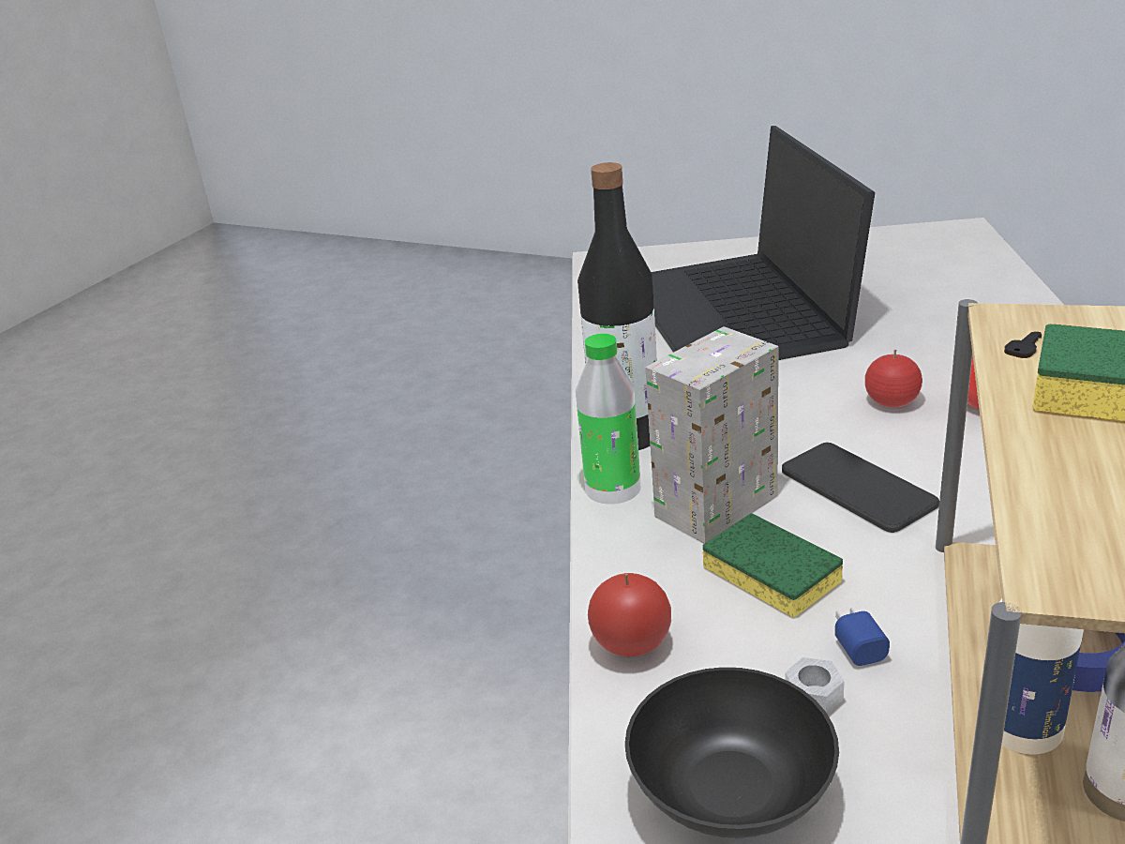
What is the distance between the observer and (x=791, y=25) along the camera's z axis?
3391 mm

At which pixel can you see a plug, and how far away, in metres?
(862, 638), 0.860 metres

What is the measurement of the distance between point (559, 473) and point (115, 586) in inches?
44.46

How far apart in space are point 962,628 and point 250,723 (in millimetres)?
1687

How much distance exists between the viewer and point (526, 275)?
407.8cm

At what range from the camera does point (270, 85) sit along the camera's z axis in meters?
4.419

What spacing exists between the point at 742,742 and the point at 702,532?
0.250 m

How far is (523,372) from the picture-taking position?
11.179 feet

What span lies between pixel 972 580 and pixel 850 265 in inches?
19.01

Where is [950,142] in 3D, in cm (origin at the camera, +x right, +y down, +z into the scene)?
(118.4, -85.5, 335.1)

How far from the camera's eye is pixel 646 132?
3785mm

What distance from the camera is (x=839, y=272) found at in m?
1.327

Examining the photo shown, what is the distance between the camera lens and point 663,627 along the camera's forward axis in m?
0.879

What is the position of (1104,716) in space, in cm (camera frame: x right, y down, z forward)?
(34.5, 18.8, 69.8)

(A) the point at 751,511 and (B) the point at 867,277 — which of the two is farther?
(B) the point at 867,277

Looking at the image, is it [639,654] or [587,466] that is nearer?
[639,654]

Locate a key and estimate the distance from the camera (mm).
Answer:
(1023, 346), 789 mm

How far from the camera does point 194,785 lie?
2081 mm
